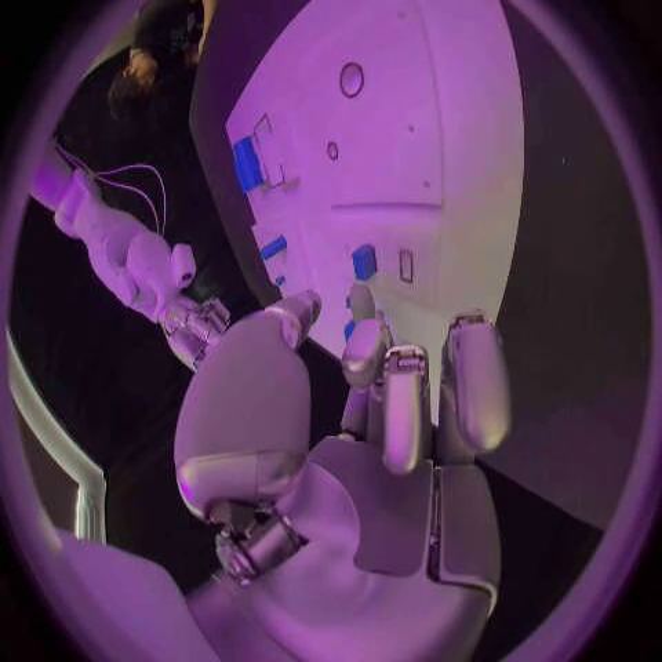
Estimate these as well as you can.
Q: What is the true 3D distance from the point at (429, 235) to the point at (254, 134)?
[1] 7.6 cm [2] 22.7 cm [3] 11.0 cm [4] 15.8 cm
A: 2
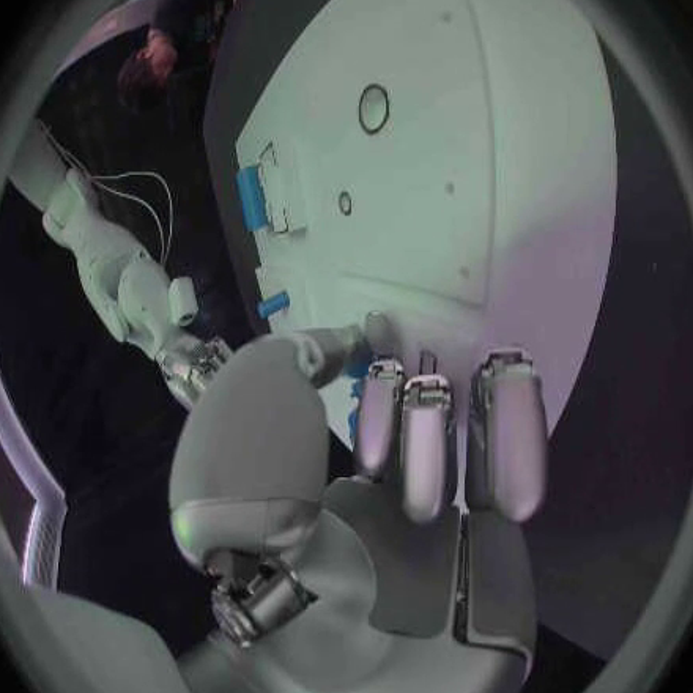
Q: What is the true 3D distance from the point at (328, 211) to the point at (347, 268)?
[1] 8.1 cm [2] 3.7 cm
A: 2
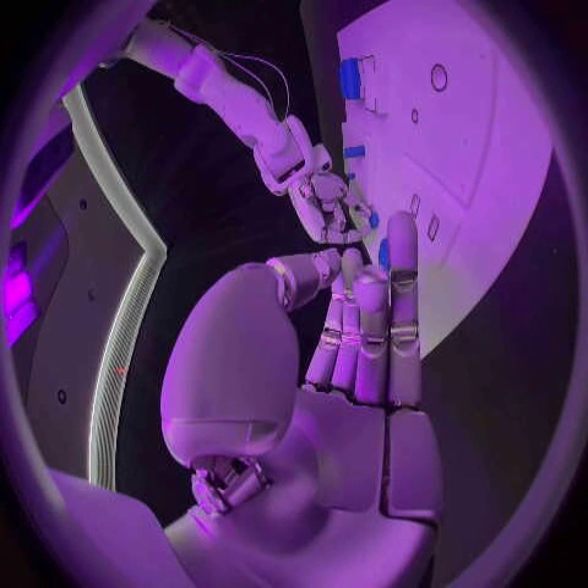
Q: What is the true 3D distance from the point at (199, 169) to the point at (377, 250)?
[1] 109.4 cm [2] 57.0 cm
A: 1
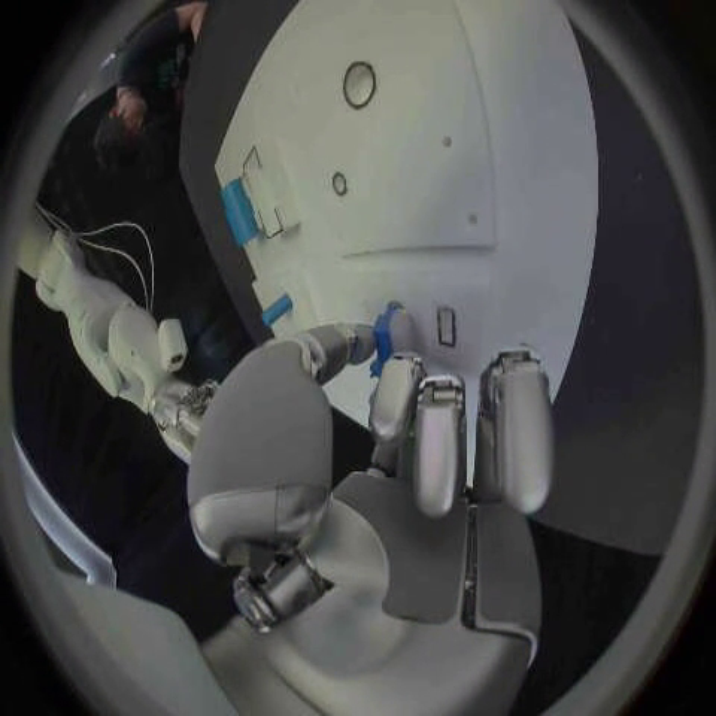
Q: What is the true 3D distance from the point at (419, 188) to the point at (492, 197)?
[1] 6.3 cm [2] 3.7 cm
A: 2
